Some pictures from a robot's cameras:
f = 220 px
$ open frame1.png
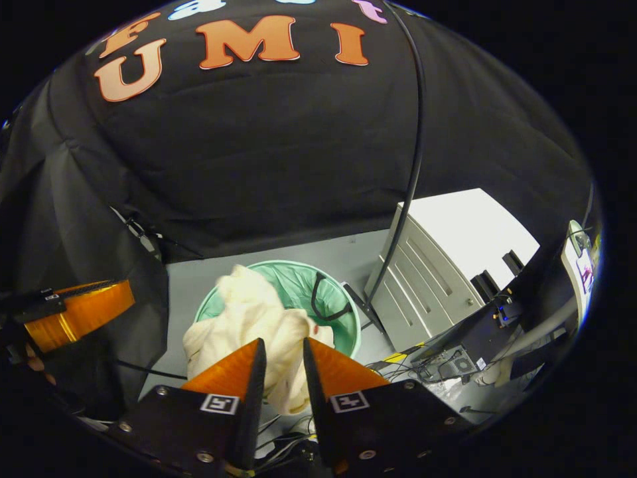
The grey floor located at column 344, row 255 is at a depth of 1036 mm.
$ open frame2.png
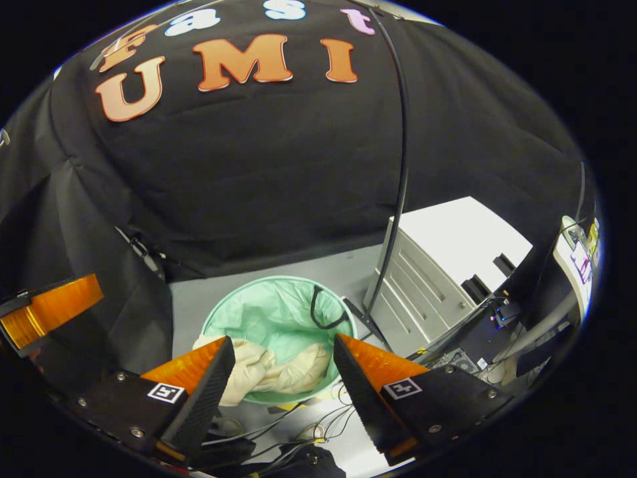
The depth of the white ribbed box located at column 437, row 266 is 516 mm.
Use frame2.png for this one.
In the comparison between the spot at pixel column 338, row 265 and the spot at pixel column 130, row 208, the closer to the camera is the spot at pixel column 130, row 208.
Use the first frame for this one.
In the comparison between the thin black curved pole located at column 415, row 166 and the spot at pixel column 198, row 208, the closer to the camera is the thin black curved pole located at column 415, row 166.
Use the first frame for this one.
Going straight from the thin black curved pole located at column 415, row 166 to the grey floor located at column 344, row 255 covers 658 mm.
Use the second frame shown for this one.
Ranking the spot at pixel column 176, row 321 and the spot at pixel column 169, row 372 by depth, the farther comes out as the spot at pixel column 176, row 321.
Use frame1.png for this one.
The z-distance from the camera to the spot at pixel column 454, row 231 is 523 mm.
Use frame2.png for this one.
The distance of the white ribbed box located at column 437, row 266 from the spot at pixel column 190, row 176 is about 928 mm.
